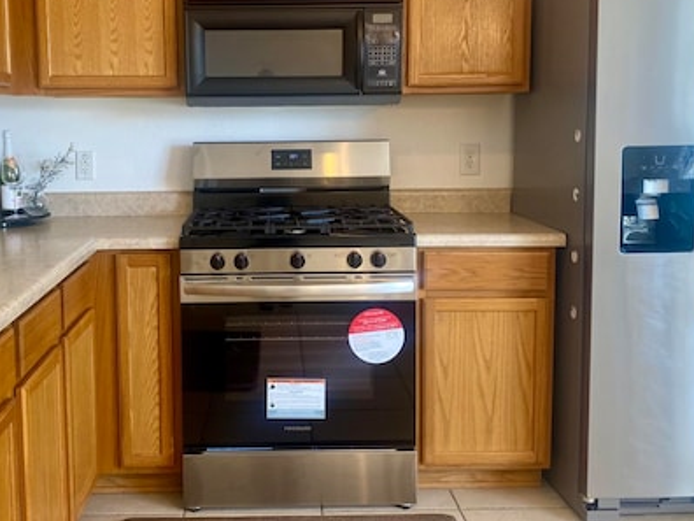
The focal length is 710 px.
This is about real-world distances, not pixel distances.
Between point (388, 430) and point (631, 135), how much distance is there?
3.92ft

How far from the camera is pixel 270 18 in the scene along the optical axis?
2.36 meters

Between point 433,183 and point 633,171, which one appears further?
point 433,183

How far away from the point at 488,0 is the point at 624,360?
1276 mm

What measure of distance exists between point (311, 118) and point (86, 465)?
151 centimetres

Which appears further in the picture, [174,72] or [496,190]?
[496,190]

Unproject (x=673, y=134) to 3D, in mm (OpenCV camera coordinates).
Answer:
(957, -379, 2199)

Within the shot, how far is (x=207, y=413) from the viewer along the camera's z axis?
2.36m

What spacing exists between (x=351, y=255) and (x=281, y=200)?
60 centimetres

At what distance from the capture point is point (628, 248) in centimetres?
227

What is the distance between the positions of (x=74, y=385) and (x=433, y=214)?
149cm

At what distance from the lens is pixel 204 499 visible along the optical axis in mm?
2391

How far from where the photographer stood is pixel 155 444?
7.95 ft

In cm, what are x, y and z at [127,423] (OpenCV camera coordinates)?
(-75, 55, 239)

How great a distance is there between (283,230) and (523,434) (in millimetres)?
1079

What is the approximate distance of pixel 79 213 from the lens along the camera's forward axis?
2742mm

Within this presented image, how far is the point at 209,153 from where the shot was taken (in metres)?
2.70

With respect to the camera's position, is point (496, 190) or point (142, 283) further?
point (496, 190)

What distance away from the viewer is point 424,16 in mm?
2498

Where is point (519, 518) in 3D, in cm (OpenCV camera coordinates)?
(55, 83, 247)

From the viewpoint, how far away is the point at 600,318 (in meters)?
2.30
